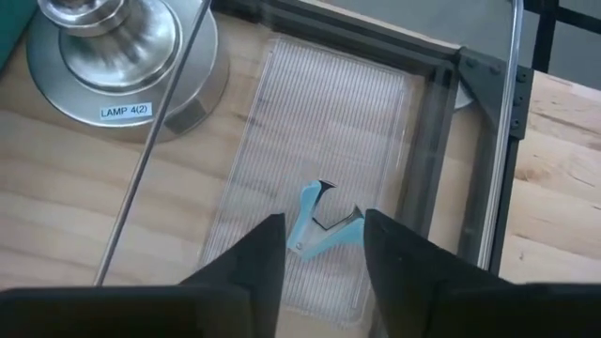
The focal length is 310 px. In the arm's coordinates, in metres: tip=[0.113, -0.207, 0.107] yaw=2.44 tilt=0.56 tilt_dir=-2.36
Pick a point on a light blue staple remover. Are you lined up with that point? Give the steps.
Light blue staple remover: pixel (321, 228)
Spot straight below the gripper: (303, 227)
Gap right in the picture ≈ 0.013 m
Gap up in the picture ≈ -0.002 m
Picture right, in the arm's axes = (cos(yaw), sin(yaw)) = (cos(2.44), sin(2.44)) = (-0.764, 0.645)
Picture up, in the arm's axes = (-sin(yaw), cos(yaw)) = (-0.645, -0.764)
Move = gap right × picture right + gap up × picture up = 0.013 × (-0.764, 0.645) + (-0.002) × (-0.645, -0.764) = (-0.009, 0.010) m
Target = tip + move = (0.113, -0.207) + (-0.009, 0.010) = (0.104, -0.197) m
Length of the move = √((-0.009)² + 0.010²) = 0.013 m
Lined up (within 0.02 m)? 0.013 < 0.02, so yes
